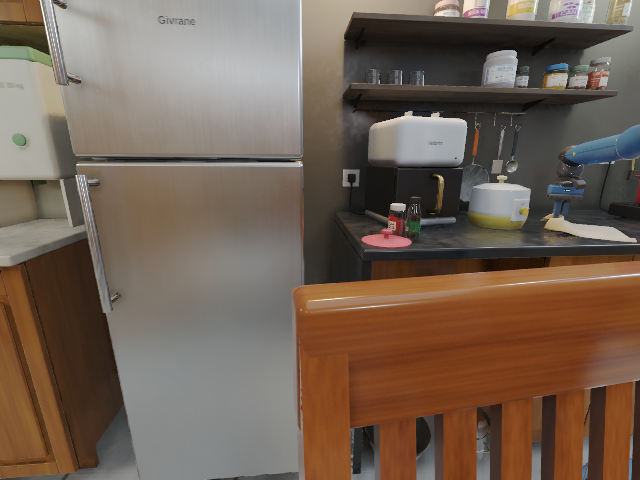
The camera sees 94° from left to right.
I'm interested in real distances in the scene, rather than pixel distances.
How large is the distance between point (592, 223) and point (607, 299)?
1.329 m

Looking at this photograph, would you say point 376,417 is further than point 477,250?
No

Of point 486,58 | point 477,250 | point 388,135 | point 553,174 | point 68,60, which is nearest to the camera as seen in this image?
point 68,60

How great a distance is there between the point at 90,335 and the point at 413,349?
4.132ft

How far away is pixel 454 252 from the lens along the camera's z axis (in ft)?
2.795

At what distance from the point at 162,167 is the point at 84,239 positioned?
561 mm

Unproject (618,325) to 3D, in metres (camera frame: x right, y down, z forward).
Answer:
(0.228, 0.065, 0.227)

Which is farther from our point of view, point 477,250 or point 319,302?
point 477,250

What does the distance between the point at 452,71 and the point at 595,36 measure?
0.545 meters

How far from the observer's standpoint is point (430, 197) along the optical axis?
1067 mm

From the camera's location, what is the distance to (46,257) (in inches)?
34.49

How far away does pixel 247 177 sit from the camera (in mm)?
753

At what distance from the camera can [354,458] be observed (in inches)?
40.95

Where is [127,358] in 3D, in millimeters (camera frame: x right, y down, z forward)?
(-553, 341, 854)

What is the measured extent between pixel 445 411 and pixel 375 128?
3.557 feet

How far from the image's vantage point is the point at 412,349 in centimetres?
19.5

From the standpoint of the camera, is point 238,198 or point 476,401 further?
point 238,198

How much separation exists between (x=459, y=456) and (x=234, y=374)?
804 mm

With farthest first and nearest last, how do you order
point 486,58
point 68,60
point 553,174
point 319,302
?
point 553,174, point 486,58, point 68,60, point 319,302

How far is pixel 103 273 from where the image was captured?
73.0 centimetres

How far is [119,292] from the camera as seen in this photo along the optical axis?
2.631ft

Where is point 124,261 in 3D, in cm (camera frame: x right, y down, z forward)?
(-51.4, 5.7, 78.1)

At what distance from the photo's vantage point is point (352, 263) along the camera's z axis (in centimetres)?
99.0
